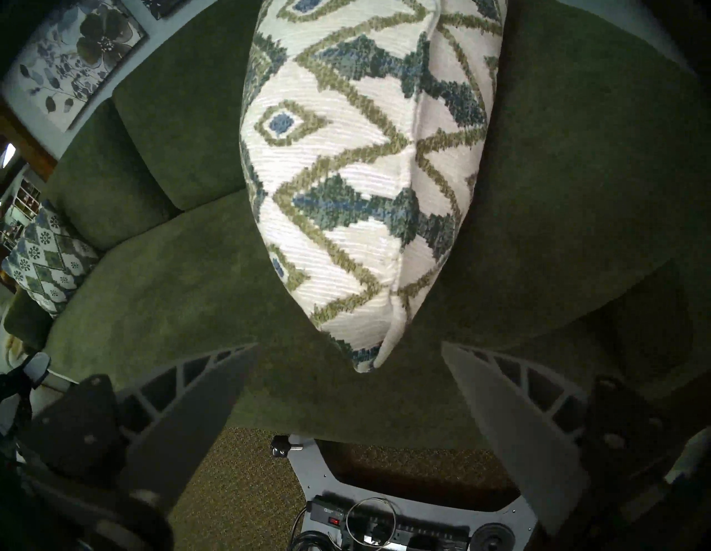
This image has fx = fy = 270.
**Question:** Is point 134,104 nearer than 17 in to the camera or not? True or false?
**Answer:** false

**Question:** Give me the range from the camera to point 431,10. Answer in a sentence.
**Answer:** Its depth is about 5.0 in.

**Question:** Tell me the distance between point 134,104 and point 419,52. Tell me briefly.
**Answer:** 35.1 in or so.

